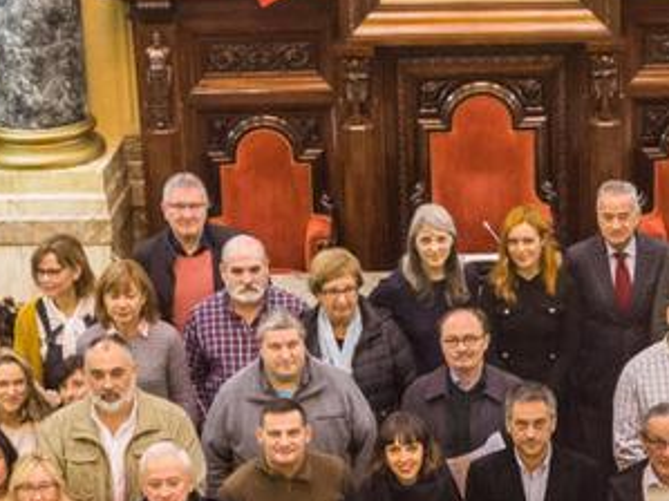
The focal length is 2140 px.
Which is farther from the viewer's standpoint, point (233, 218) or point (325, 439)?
point (233, 218)

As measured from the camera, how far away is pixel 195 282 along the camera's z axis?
7.94m

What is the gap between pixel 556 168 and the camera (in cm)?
958

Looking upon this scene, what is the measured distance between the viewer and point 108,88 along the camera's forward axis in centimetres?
998

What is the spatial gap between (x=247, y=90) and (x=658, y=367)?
3.27 meters

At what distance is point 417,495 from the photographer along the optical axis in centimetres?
647

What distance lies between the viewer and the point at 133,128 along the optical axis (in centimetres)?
1001

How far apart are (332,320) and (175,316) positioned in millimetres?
922

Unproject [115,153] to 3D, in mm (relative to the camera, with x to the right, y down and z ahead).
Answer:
(-992, -441, 9824)

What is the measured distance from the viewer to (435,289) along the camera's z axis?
733 centimetres

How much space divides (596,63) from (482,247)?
0.98 metres

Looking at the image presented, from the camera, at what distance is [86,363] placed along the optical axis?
6.65 m

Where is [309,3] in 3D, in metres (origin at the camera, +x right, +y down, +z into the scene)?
(-0.11, -1.09, 9.52)

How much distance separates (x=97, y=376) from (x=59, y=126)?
10.6 ft

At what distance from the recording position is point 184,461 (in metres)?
6.29

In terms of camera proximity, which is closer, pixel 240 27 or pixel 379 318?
pixel 379 318

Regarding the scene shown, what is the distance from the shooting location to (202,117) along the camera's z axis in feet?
31.6

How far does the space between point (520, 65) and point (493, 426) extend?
293cm

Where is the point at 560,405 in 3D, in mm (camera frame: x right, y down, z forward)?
(802, 552, 7555)

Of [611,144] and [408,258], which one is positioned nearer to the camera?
[408,258]

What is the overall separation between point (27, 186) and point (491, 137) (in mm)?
2061
